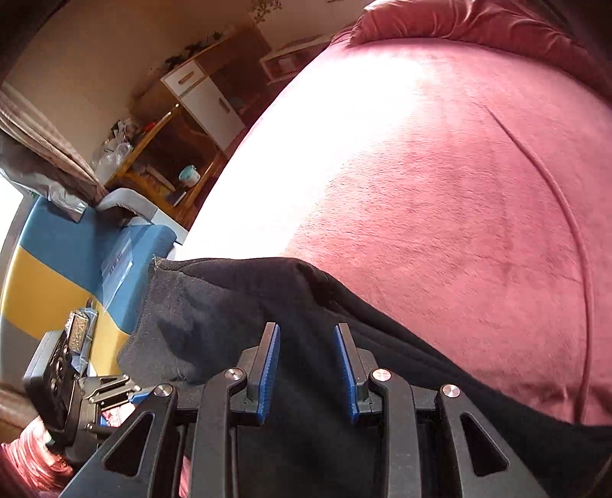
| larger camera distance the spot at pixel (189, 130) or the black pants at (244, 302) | The spot at pixel (189, 130). |
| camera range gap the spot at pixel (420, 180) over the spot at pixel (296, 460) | 3.4 in. |
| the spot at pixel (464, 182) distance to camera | 7.8 in. |
